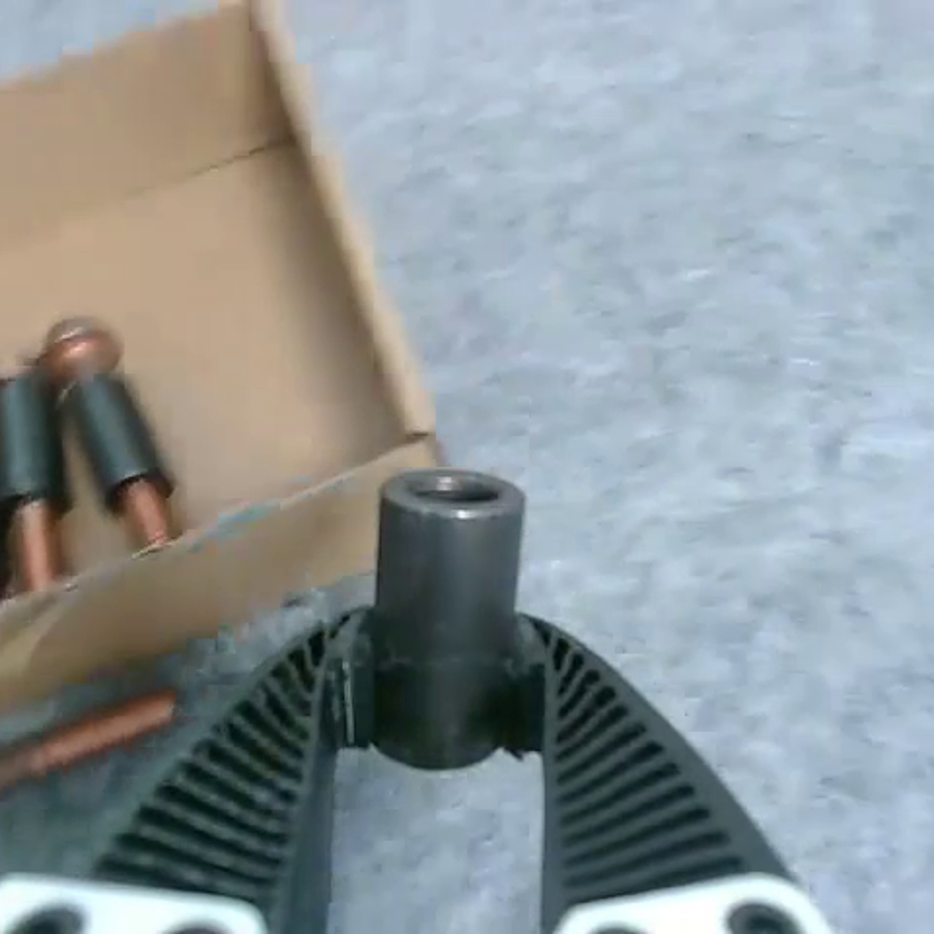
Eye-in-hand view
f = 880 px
camera depth of the cardboard box at [148, 185] = 11.0 in.
est. length of the dark metal cylindrical sleeve at [442, 623] = 1.5 in.
estimated depth of the dark metal cylindrical sleeve at [442, 623] = 4.3 in.
the dark metal cylindrical sleeve at [442, 623] real width = 0.7 in.
line length the cardboard box at [148, 185] to the dark metal cylindrical sleeve at [442, 623] = 8.9 in.
